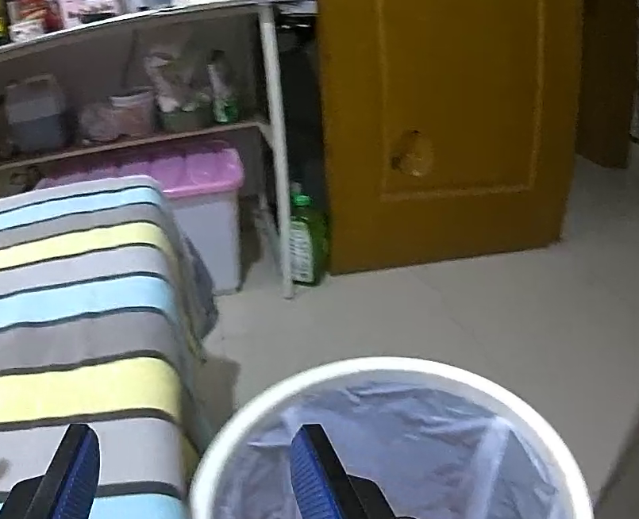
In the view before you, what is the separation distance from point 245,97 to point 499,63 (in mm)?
718

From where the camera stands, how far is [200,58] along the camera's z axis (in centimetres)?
119.6

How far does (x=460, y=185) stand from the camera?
132.7 centimetres

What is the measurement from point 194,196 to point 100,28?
435 mm

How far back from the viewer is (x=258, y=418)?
0.30m

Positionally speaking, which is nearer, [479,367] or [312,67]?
[479,367]

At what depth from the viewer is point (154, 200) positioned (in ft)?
1.71

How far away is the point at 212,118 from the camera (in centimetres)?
126.3

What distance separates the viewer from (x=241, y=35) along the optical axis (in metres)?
1.29

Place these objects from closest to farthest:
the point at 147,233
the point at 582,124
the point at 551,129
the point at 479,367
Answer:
the point at 147,233, the point at 479,367, the point at 551,129, the point at 582,124

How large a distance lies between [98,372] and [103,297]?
0.290ft

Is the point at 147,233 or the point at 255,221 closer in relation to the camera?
the point at 147,233

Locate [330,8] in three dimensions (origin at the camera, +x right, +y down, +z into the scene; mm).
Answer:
(56, -567, 1010)

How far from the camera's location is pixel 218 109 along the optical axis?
125.6 centimetres

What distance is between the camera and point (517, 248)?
1501 mm

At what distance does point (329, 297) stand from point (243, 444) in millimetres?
982

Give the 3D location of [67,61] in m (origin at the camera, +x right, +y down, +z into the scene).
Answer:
(-0.682, -0.599, 1.194)

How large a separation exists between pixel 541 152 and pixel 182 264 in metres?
1.24

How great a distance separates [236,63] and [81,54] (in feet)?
1.47

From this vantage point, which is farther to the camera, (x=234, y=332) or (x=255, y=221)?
(x=255, y=221)

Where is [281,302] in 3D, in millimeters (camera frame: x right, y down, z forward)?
(-98, 111, 1250)

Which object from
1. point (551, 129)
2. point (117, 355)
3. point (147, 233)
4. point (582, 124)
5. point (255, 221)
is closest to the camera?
point (117, 355)

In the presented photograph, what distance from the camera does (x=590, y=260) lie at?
1.50 metres
